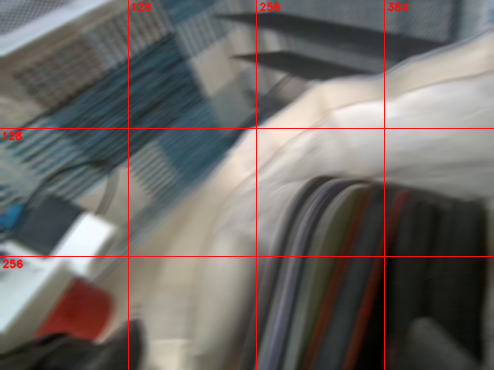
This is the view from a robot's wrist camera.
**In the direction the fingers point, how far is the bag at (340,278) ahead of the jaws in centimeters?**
11.6 cm

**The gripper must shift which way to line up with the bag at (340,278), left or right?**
right

